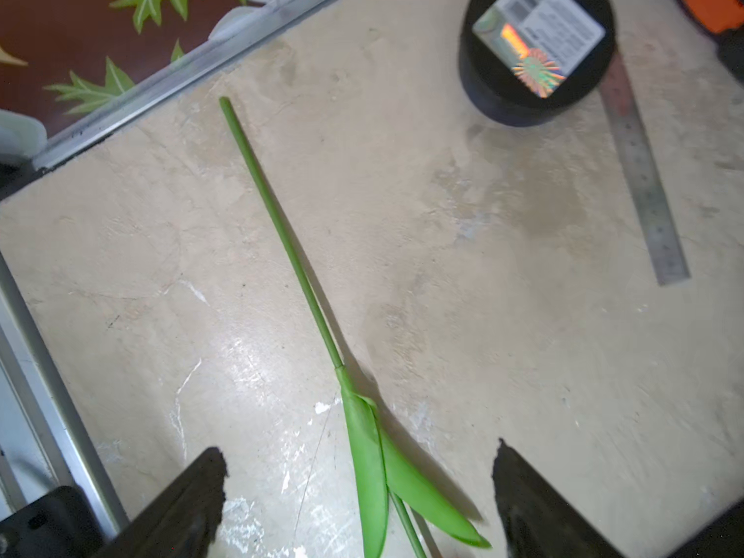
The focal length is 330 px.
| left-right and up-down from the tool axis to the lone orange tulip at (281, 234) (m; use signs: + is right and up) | (-0.047, 0.023) |
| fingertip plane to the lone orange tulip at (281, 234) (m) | 0.120 |
